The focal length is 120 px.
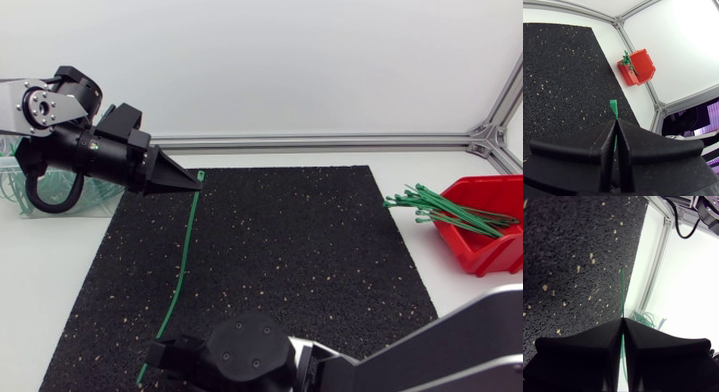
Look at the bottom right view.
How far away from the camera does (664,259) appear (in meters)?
0.588

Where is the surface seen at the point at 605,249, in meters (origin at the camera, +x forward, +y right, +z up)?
(0.141, -0.018, 0.053)

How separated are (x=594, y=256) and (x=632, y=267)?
0.146 meters

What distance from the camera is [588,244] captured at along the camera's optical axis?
10.9cm

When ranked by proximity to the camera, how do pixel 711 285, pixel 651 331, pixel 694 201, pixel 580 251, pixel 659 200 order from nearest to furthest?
1. pixel 651 331
2. pixel 580 251
3. pixel 694 201
4. pixel 659 200
5. pixel 711 285

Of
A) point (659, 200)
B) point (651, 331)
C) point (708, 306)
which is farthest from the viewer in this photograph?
point (708, 306)

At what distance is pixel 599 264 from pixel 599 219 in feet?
0.175

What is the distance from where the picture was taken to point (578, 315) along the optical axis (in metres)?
0.145

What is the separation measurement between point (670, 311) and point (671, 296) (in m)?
0.107

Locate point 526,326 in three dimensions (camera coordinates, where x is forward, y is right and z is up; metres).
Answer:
(0.075, -0.076, -0.027)

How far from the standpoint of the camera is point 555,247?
7.7 cm

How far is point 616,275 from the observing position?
0.670 feet

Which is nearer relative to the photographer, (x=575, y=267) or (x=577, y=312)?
(x=575, y=267)

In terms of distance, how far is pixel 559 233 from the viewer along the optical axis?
74 mm

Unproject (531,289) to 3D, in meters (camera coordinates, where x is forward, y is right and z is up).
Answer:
(0.071, -0.064, 0.002)

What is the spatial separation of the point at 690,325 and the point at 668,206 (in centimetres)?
69.3

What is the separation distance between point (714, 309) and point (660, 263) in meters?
0.422

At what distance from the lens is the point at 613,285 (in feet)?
0.687

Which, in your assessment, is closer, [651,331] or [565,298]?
[651,331]

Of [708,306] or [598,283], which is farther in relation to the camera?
[708,306]

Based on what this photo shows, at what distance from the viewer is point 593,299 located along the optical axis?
164mm

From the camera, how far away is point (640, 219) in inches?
7.48

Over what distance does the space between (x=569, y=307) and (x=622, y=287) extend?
144 mm
